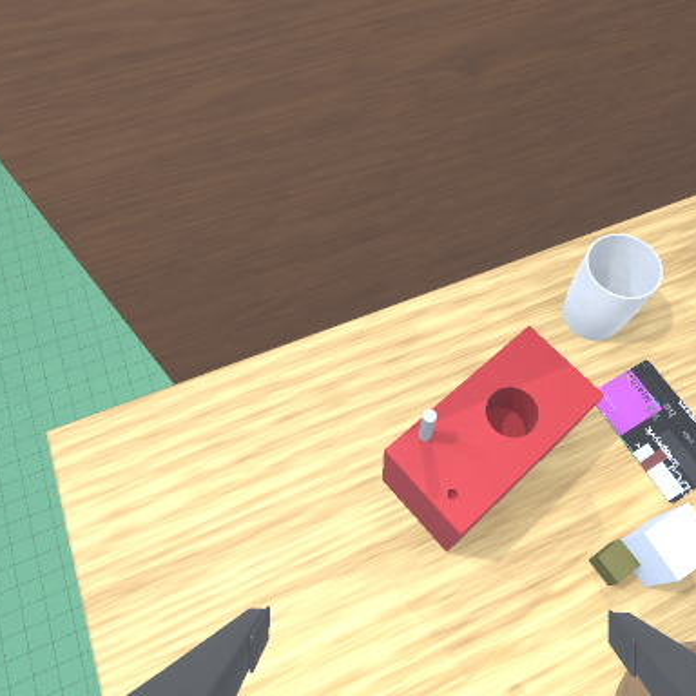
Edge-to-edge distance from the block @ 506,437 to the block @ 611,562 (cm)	6.1cm
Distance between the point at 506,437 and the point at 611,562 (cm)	10.2cm
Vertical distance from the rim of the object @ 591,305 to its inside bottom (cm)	6.1cm
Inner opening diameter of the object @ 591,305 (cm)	4.6cm
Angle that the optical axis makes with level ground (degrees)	64 deg
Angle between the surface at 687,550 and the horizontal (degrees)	0 deg
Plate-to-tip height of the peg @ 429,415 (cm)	3.2cm
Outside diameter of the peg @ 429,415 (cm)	0.7cm
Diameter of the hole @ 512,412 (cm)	2.9cm
